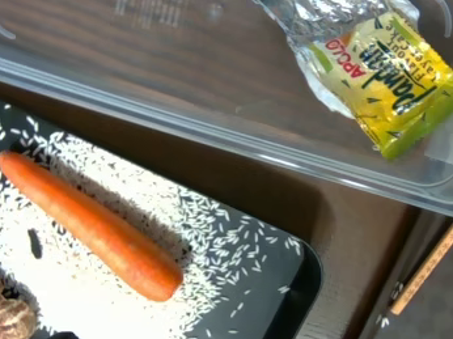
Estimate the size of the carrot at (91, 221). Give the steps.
Real size ≈ 13.8 cm
Edges: (6, 151), (175, 291)
Apparent size = √((175 − 6)² + (291 − 151)²) = 219 px
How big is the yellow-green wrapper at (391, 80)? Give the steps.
Real size ≈ 6.8 cm
Edges: (350, 32), (432, 129)
Apparent size = √((432 − 350)² + (129 − 32)²) = 127 px
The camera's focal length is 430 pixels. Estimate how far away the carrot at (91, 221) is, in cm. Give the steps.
Depth = focal length × real size / apparent size = 430 × 13.8 / 219 = 27.1 cm
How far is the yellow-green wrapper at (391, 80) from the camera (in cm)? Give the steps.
Depth = focal length × real size / apparent size = 430 × 6.8 / 127 = 23.0 cm
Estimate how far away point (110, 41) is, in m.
0.264
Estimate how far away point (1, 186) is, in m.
0.280
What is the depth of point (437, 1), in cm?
25.3
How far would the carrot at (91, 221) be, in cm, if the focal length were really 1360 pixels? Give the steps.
Depth = focal length × real size / apparent size = 1360 × 13.8 / 219 = 85.7 cm
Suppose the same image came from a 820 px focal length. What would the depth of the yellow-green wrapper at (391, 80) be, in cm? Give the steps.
Depth = focal length × real size / apparent size = 820 × 6.8 / 127 = 43.9 cm
